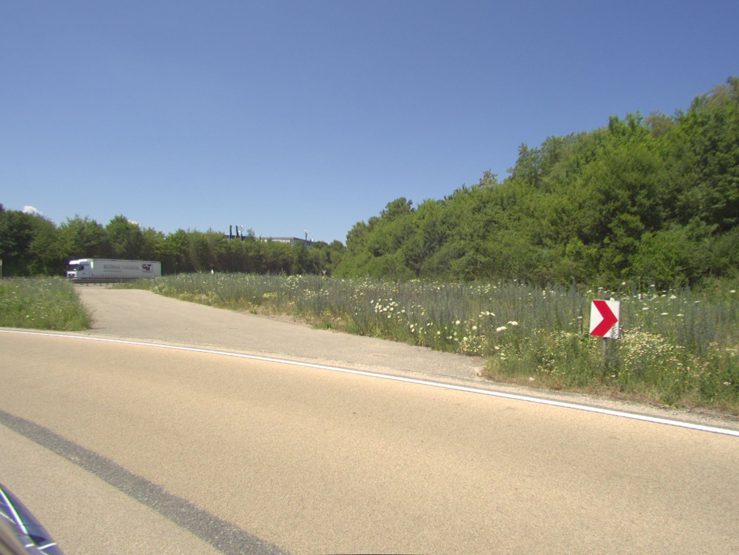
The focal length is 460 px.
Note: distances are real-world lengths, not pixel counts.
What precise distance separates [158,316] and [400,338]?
1186 centimetres

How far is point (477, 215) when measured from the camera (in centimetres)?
4549

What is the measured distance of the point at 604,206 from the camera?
30.0 meters

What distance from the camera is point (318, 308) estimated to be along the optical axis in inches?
614

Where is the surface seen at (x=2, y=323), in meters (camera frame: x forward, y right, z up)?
(13.98, -11.02, -1.34)

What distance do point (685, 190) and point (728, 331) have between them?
997 inches

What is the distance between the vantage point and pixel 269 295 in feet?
70.3

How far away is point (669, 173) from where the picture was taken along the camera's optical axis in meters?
28.5

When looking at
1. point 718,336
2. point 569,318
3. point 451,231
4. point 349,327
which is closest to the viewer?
point 718,336

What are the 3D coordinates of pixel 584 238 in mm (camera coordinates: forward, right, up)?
(31616, 14904, 2583)

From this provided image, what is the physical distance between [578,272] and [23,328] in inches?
1198

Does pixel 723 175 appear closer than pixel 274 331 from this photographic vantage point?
No

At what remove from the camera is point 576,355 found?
6.56 meters

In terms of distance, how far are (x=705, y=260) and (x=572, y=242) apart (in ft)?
27.9

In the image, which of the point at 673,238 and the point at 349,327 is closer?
the point at 349,327

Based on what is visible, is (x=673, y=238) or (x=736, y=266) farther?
(x=673, y=238)

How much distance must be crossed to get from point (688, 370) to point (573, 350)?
4.89 feet

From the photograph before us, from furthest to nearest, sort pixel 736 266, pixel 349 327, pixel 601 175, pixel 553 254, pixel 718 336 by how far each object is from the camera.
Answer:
pixel 553 254 → pixel 601 175 → pixel 736 266 → pixel 349 327 → pixel 718 336

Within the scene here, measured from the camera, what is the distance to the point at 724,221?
25896 mm

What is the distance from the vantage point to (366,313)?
12.1 meters

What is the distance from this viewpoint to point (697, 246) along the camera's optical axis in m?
26.6

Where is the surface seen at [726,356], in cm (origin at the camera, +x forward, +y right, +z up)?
(650, 508, -109)

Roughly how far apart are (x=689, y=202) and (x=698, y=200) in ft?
1.36
